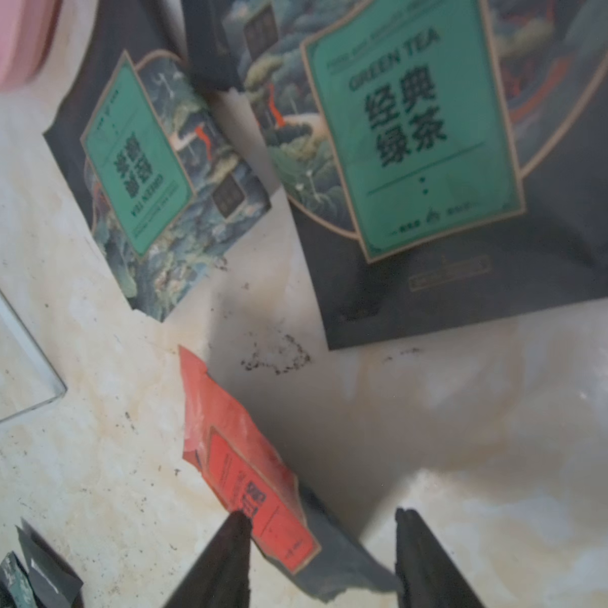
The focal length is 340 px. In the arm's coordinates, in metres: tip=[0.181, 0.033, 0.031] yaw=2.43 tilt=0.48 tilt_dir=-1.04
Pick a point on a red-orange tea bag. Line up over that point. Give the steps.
Red-orange tea bag: pixel (246, 462)
Going straight down, the gripper lands at: (355, 469)
Error right in the picture: about -0.026 m
Error up in the picture: about 0.009 m
Picture right, in the arm's axes = (cos(yaw), sin(yaw)) = (cos(2.43), sin(2.43)) = (-0.757, 0.653)
Picture up, in the arm's axes = (-sin(yaw), cos(yaw)) = (-0.653, -0.757)
Move = error right * picture right + error up * picture up = -0.026 * (-0.757, 0.653) + 0.009 * (-0.653, -0.757) = (0.014, -0.024) m
Goal = tip + move = (0.181, 0.033) + (0.014, -0.024) = (0.195, 0.009) m
Distance to move = sqrt(0.014^2 + (-0.024)^2) = 0.028 m
Lined up already (within 0.02 m)? 0.028 >= 0.02, so no
